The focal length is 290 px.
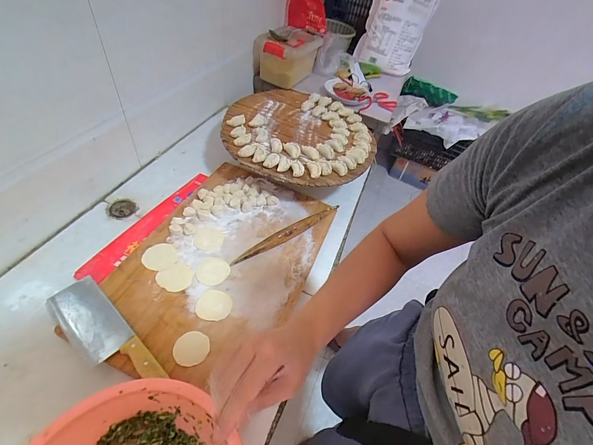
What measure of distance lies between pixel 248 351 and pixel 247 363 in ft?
0.034

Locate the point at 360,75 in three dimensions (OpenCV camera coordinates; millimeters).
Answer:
(291, -669, 1306)

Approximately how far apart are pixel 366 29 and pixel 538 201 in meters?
1.397

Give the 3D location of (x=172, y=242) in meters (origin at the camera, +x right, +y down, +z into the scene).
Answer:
(-0.287, 0.046, 0.662)

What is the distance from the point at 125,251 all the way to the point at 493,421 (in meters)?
0.704

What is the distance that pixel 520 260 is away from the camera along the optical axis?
0.707 feet

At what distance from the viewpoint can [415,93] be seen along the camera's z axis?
1863 millimetres

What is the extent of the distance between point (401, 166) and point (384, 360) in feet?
6.229

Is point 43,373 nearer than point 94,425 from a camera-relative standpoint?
No

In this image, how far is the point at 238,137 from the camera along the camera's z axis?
787 mm

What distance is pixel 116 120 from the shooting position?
2.277 ft

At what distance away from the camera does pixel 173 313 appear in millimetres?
558

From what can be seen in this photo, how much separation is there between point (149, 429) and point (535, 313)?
50.5cm

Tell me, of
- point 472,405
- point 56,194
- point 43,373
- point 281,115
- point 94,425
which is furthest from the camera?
point 281,115

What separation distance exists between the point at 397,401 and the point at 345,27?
1672mm

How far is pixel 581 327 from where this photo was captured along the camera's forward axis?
16.9 cm

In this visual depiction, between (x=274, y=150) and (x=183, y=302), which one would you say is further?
(x=274, y=150)

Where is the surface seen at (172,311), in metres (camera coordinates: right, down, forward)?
(-0.243, 0.175, 0.560)

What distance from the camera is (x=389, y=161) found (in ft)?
7.343

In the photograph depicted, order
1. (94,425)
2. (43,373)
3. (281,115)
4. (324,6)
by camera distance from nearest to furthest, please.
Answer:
(94,425), (43,373), (281,115), (324,6)

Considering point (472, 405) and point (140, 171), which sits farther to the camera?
point (140, 171)

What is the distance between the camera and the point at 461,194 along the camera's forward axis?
0.953ft

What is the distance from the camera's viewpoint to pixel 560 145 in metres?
0.209
